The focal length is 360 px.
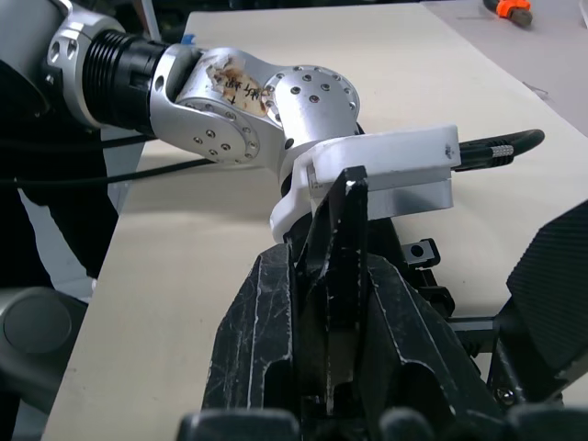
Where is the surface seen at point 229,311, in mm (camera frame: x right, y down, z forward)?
(-13, 17, 67)

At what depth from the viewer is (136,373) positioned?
6.61 inches

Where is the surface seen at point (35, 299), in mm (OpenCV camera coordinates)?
(-243, 72, 326)

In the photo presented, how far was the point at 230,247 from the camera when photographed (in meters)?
0.224

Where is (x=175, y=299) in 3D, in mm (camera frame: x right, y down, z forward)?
(-68, 43, 197)

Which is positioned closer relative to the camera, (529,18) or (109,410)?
(109,410)

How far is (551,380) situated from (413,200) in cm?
5.3

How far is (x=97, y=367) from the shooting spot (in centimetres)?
17.0

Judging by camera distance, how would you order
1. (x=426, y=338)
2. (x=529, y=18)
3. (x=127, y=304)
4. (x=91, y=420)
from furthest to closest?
(x=529, y=18) → (x=127, y=304) → (x=91, y=420) → (x=426, y=338)

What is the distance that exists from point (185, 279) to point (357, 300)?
15.6 centimetres

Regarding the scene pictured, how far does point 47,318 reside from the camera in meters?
0.326

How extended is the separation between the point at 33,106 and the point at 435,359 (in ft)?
0.791

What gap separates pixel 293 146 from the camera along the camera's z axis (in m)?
0.178

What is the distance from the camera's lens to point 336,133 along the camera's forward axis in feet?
0.578

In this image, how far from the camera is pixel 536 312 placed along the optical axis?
82 millimetres

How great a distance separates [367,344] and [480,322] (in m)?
0.054

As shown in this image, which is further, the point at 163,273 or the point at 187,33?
the point at 187,33

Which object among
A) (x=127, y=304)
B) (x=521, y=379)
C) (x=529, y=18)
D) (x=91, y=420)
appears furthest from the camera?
(x=529, y=18)

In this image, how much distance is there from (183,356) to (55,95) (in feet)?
0.528

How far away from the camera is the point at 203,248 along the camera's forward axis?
0.734 feet

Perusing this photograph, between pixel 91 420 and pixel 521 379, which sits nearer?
pixel 521 379

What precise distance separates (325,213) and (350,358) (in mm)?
31

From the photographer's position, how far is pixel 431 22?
0.528m
